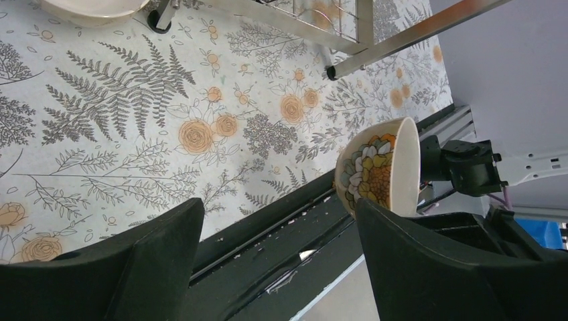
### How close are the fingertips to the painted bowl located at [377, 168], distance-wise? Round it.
about 0.11m

